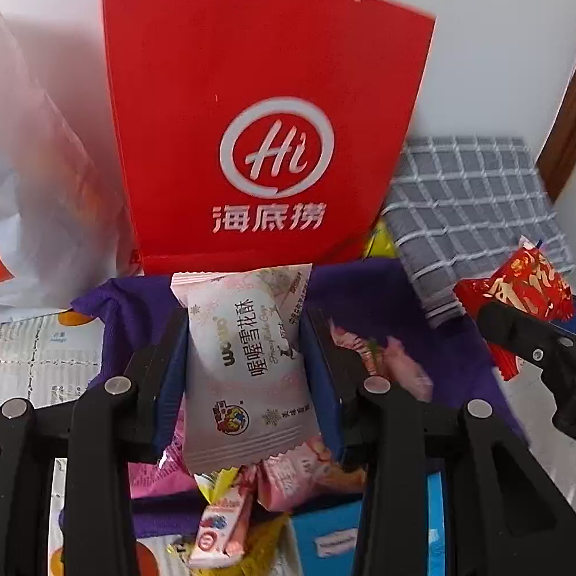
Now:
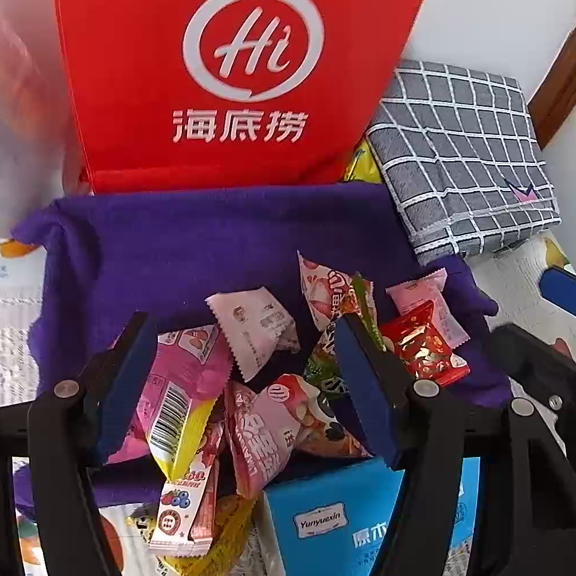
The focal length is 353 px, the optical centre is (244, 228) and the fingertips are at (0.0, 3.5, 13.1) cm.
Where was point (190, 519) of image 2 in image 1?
[226, 538]
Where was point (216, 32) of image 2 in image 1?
[245, 144]
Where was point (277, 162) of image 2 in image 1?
[303, 245]
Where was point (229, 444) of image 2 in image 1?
[258, 473]
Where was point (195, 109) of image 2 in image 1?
[231, 206]
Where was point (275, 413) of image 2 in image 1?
[295, 447]
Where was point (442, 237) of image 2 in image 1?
[450, 301]
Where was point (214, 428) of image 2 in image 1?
[249, 467]
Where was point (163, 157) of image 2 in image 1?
[205, 244]
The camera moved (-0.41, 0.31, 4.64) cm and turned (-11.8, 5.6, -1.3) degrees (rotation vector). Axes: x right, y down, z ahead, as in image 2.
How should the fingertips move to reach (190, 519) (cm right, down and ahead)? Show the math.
Match in image 1: (226, 538)
Lens distortion: too large to triangulate
Depth by eye ~ 11.7 cm
Right of the camera ~ -2.4 cm
Down from the camera ~ 13.1 cm
Offset = (right, down, depth) - fingertips = (-2.4, 13.1, 11.7) - (0.0, 3.5, 13.1) = (-2.4, 9.6, -1.4) cm
Would the fingertips close on that exact spot? no
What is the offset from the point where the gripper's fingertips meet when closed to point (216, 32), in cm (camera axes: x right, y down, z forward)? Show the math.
Match in image 1: (245, 144)
Lens distortion: too large to triangulate
Depth by eye ~ 17.5 cm
Right of the camera ~ -1.6 cm
Down from the camera ~ -10.9 cm
Offset = (right, down, depth) - fingertips = (-1.6, -10.9, 17.5) - (0.0, 3.5, 13.1) = (-1.6, -14.4, 4.4) cm
Would the fingertips close on that exact spot? no
